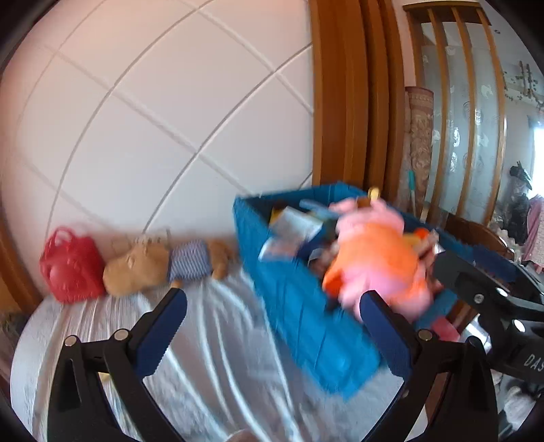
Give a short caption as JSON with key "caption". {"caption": "A gripper near a blue bin of toys, with plush items by the wall"}
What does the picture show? A black gripper reaches over a pale surface toward a filled blue bin, with a red item and plush toys along a white wall behind.
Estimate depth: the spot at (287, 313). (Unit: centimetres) Judging by eye, the spot at (287, 313) is 35.1 cm from the camera.
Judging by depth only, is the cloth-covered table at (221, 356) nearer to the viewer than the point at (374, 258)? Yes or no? no
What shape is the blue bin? Rectangular, open-topped box
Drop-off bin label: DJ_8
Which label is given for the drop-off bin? The drop-off bin's label is DJ_8.
